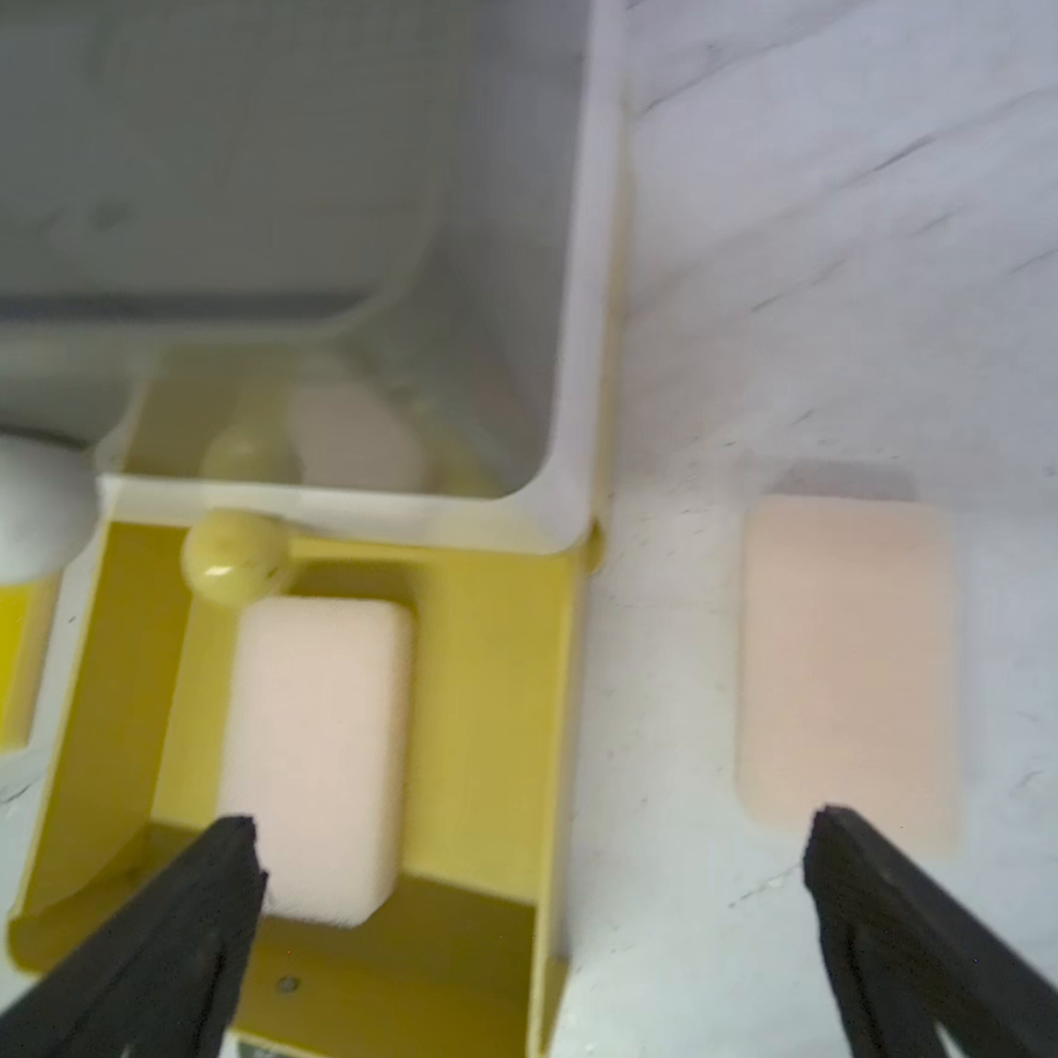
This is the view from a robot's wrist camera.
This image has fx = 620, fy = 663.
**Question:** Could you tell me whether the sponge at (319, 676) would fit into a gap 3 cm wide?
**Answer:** no

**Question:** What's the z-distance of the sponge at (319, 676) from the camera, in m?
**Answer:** Estimated at 0.25 m.

